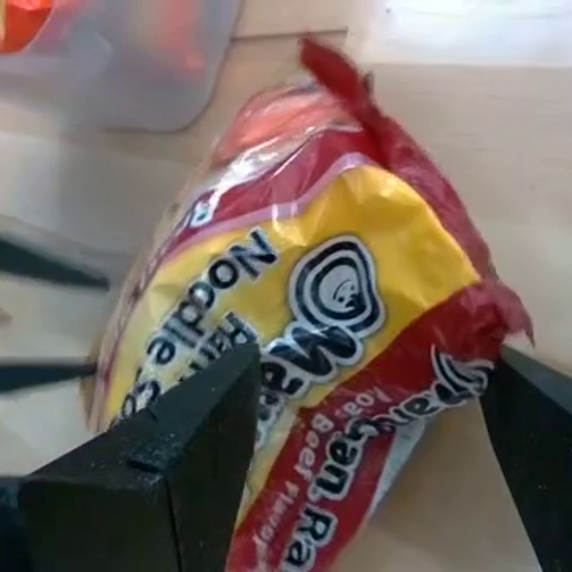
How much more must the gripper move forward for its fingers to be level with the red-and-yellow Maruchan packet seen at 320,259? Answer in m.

0.006 m

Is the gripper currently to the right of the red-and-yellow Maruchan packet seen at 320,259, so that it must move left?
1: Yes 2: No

1: Yes

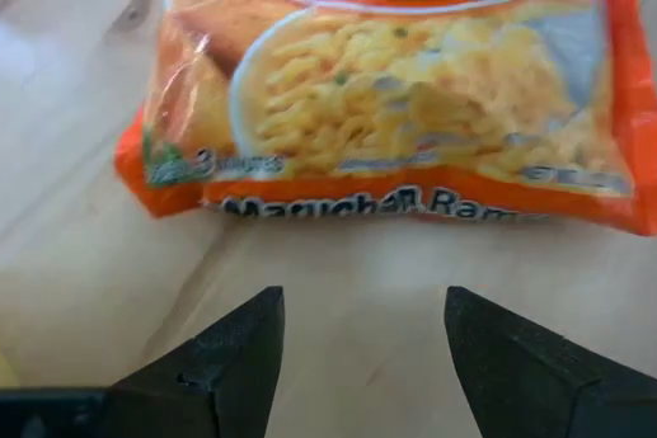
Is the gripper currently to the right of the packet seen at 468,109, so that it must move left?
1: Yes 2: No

2: No

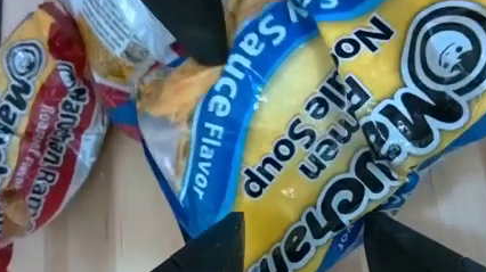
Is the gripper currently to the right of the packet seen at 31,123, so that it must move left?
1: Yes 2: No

1: Yes

